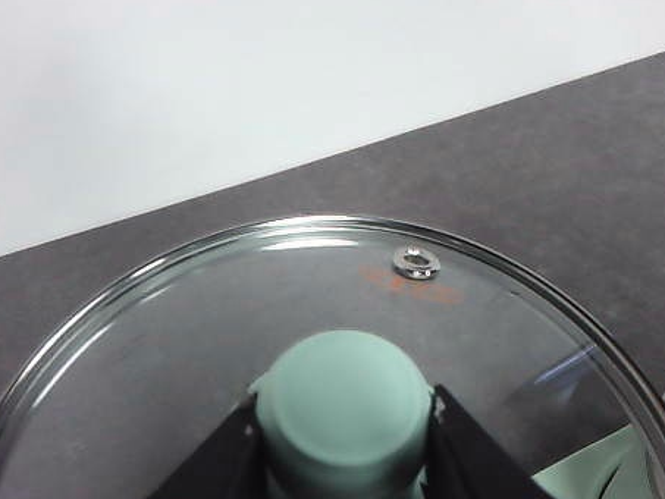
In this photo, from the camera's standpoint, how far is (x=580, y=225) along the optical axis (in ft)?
1.968

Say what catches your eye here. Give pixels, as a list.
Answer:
- clear glass lid (159, 383)

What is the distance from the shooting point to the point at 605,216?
0.608 metres

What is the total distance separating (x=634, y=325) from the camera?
20.43 inches

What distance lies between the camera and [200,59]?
0.546 m

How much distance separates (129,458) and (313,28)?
19.47 inches

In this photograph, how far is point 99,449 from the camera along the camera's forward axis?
14.3 cm

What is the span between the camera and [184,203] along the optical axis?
24.56 inches

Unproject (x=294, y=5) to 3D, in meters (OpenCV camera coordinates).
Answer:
(-0.031, -0.202, 0.555)

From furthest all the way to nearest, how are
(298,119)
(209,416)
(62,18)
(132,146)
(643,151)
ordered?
(643,151) → (298,119) → (132,146) → (62,18) → (209,416)

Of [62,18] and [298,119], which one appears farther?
[298,119]

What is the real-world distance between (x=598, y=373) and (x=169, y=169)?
497 mm

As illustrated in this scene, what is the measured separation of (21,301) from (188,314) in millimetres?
431

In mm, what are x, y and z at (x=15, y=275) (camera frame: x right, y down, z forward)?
(-262, 21, 559)

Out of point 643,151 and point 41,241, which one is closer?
point 41,241

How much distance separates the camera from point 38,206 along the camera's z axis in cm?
56.5

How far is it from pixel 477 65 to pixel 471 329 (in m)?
0.583

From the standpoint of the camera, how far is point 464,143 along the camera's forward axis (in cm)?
68.8
